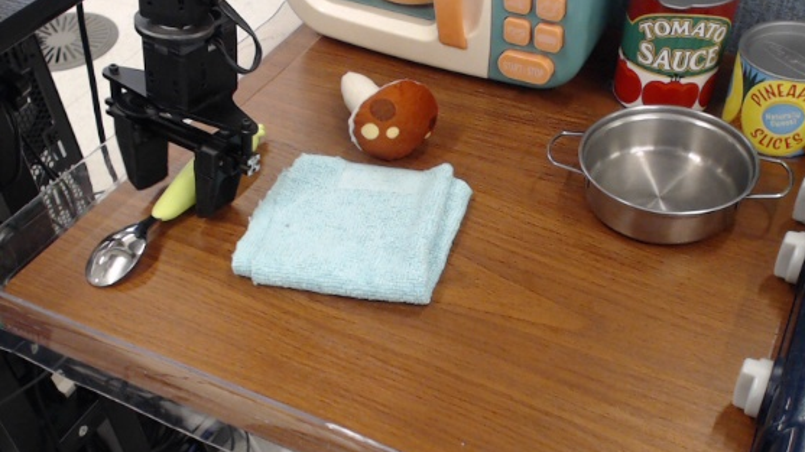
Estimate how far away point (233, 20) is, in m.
0.481
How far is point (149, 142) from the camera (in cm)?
51.7
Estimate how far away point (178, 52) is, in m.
0.454
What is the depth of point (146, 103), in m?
0.506
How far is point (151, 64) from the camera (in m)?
0.468
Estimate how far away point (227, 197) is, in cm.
51.8
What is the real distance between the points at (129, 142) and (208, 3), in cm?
10.0
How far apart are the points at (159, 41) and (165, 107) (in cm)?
4.2
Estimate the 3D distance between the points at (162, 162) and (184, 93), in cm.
7.8
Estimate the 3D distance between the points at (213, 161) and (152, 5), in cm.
8.5
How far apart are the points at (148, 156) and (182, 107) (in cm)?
6.1
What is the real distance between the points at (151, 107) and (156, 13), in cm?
7.5
